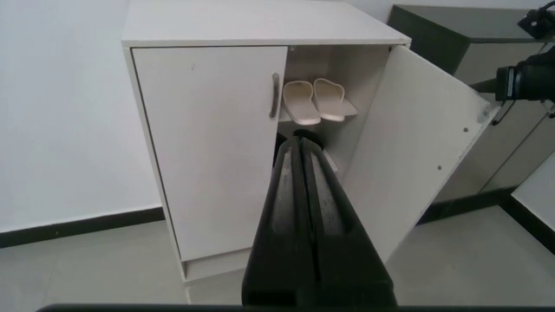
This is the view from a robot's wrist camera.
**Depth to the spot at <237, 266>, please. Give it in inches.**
38.3 in

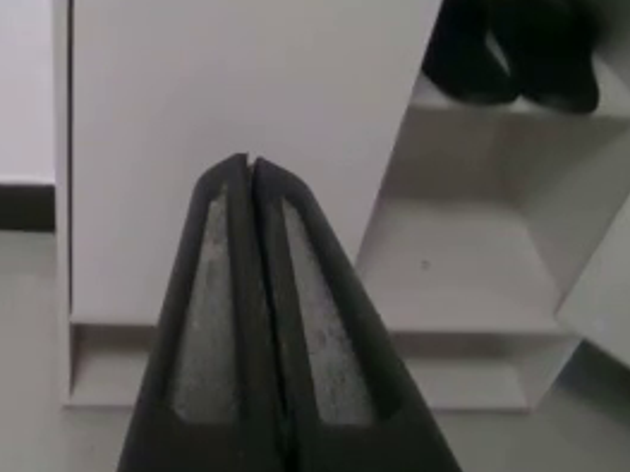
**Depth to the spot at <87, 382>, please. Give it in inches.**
31.0 in

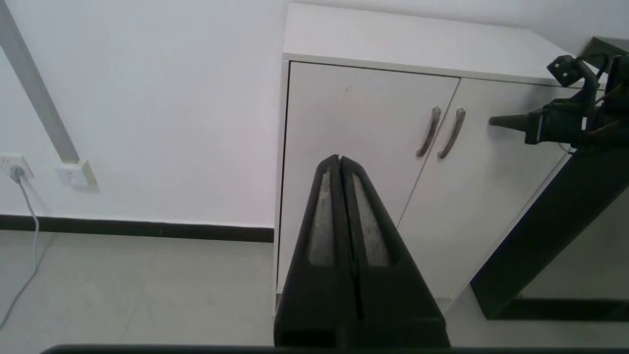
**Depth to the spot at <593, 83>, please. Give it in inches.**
15.7 in

